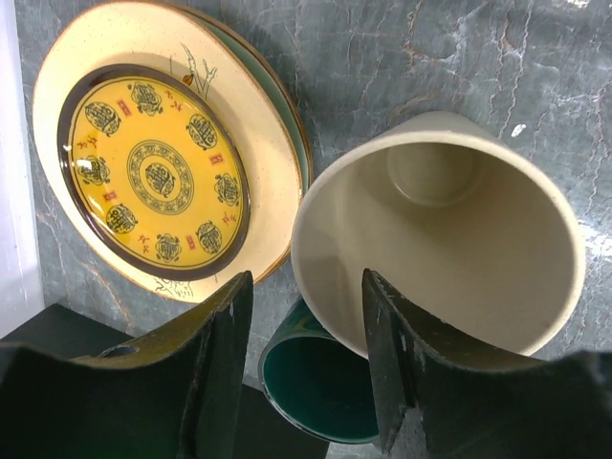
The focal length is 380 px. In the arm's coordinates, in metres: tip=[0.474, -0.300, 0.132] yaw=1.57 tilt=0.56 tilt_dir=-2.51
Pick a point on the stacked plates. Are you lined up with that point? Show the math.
Stacked plates: pixel (154, 172)
Spot straight below the gripper: (307, 277)
Error right in the image ≈ -0.147 m
Error up in the image ≈ 0.006 m
Image right, in the arm's axes = (cos(yaw), sin(yaw)) = (cos(1.57), sin(1.57)) = (0.001, 1.000)
Image up, in the arm's axes = (-sin(yaw), cos(yaw)) = (-1.000, 0.001)
Move = error right · image right + error up · image up = -0.147 · (0.001, 1.000) + 0.006 · (-1.000, 0.001) = (-0.006, -0.147) m
New position = tip + move = (0.474, -0.300) + (-0.006, -0.147) = (0.468, -0.447) m
Length of the move = √((-0.006)² + (-0.147)²) = 0.147 m
Lined up (within 0.02 m)? 0.147 ≥ 0.02, so no
